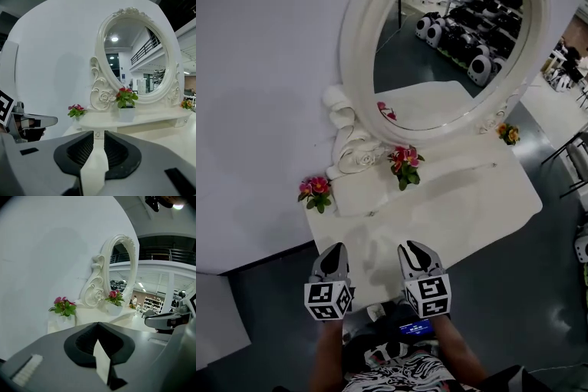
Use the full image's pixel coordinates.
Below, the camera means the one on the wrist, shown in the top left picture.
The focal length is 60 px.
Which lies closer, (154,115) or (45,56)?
(154,115)

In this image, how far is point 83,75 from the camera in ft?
1.265

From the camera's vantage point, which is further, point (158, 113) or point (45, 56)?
point (45, 56)

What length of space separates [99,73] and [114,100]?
0.554 ft

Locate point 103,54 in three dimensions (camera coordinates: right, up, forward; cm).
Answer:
(2.6, 22.7, 29.6)

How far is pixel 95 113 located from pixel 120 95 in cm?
18.4

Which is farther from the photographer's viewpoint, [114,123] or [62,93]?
[62,93]

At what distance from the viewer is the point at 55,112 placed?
44.8 cm

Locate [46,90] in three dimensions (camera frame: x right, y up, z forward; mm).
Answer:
(-417, 63, 436)

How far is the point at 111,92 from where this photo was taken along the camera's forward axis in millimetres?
338

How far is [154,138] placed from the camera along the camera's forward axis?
0.209m

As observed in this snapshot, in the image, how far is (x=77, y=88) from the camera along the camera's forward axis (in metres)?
0.405

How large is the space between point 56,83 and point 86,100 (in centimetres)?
26.0

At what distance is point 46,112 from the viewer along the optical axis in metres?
0.463

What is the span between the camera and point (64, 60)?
38.0cm

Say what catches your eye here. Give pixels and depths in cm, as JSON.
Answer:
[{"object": "drawer", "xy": [140, 126], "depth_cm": 30.4}]

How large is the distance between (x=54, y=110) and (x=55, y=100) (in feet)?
0.288

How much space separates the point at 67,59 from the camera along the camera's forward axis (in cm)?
37.7
